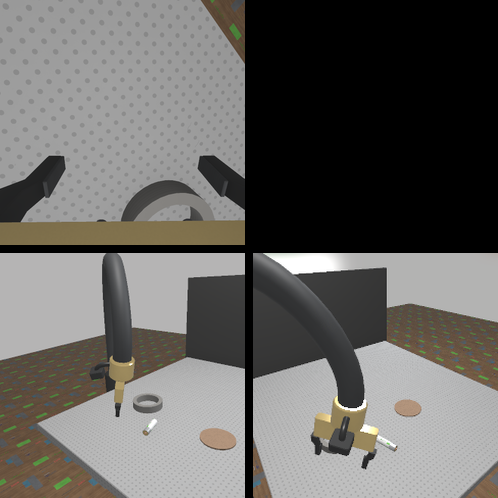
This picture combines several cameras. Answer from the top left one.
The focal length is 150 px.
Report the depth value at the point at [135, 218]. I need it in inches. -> 5.7
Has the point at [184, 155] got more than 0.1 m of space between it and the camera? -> yep
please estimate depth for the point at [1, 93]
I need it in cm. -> 12.7
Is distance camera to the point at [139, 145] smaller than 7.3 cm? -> nope
